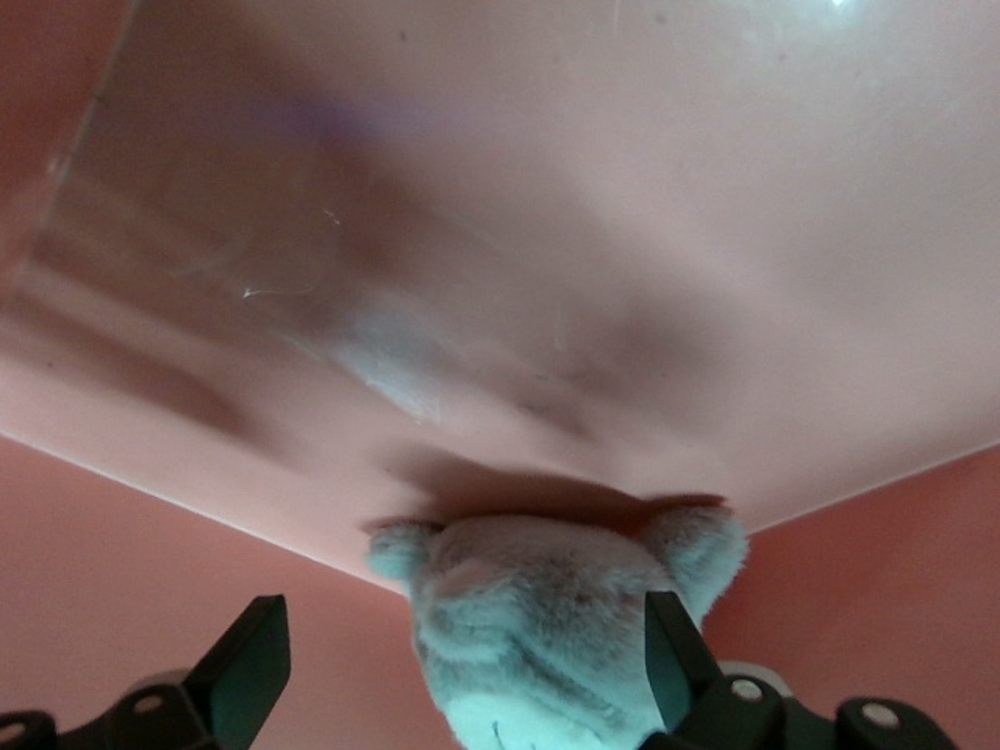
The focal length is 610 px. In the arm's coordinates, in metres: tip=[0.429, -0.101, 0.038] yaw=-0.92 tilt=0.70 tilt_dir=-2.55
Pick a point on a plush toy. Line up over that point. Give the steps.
Plush toy: pixel (528, 605)
Where the gripper would land: (463, 597)
Gap right in the picture: about 0.018 m
Gap up in the picture: about 0.007 m
Picture right, in the arm's axes = (cos(yaw), sin(yaw)) = (cos(-0.92), sin(-0.92)) = (0.606, -0.796)
Picture up, in the arm's axes = (-sin(yaw), cos(yaw)) = (0.796, 0.606)
Move = gap right * picture right + gap up * picture up = 0.018 * (0.606, -0.796) + 0.007 * (0.796, 0.606) = (0.016, -0.010) m
Target = tip + move = (0.429, -0.101) + (0.016, -0.010) = (0.445, -0.111) m
Length of the move = sqrt(0.016^2 + (-0.010)^2) = 0.019 m
Already lined up (within 0.02 m)? 0.019 < 0.02, so yes
